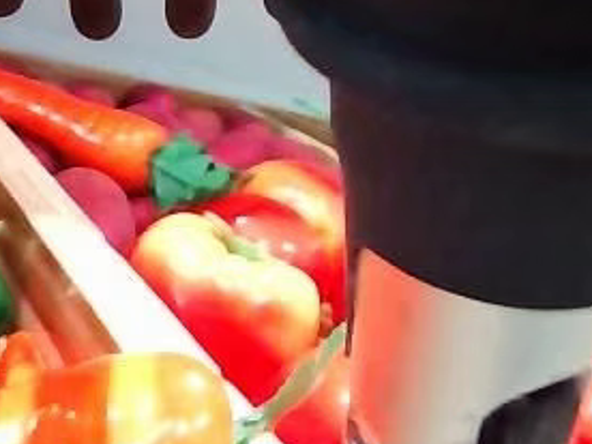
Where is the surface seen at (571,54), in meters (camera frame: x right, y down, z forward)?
(0.025, -0.016, 0.066)

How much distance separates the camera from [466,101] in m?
0.07

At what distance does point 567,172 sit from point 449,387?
3.0 cm

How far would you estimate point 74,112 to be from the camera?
0.36m

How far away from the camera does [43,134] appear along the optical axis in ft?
1.15

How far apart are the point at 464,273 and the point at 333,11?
0.107 ft

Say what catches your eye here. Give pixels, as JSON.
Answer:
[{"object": "wooden divider", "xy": [35, 230]}]

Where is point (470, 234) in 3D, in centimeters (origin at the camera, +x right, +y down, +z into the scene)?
(1.8, 0.1, 7.6)

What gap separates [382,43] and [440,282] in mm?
29

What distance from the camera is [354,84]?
0.07 m

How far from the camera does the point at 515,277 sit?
0.254 ft

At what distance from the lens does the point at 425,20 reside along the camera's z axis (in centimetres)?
6.6

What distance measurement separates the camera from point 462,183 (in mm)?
74

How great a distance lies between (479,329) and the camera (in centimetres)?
8.1
